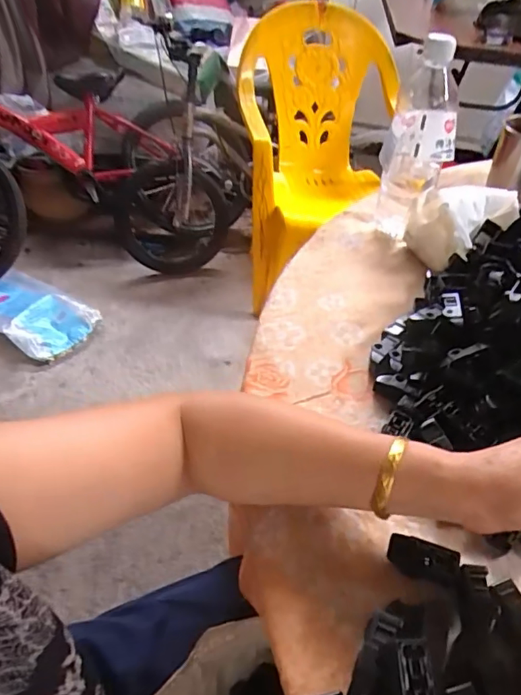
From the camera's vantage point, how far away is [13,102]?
1593 mm

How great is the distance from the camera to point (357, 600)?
1.063 feet

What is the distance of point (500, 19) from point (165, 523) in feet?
6.00

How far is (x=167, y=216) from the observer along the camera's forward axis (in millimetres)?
1805

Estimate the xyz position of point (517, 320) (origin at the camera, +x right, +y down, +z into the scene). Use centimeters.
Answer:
(21.7, -2.2, 41.1)

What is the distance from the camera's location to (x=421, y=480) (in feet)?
0.95

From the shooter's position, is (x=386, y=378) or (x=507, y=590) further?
(x=386, y=378)

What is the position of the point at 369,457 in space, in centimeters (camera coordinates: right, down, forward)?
(7.0, 7.1, 31.5)

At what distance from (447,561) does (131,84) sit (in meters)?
1.80

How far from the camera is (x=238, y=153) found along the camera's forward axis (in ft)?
5.74

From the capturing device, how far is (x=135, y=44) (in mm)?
1671

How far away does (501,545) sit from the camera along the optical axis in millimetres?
343

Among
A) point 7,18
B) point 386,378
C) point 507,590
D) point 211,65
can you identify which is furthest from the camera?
point 211,65

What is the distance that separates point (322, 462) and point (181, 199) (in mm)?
1422

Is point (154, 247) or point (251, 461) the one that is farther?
point (154, 247)

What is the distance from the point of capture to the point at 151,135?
5.583 feet

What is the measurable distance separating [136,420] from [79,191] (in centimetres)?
152.4

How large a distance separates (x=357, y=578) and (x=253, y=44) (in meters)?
1.60

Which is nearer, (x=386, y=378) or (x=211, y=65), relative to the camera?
(x=386, y=378)

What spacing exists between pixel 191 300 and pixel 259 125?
1.866 ft

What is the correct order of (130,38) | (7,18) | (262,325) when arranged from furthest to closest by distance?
(130,38)
(7,18)
(262,325)

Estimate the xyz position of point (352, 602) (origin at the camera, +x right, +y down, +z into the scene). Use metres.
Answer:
(0.062, 0.172, 0.323)

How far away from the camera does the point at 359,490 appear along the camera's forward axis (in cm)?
32.2
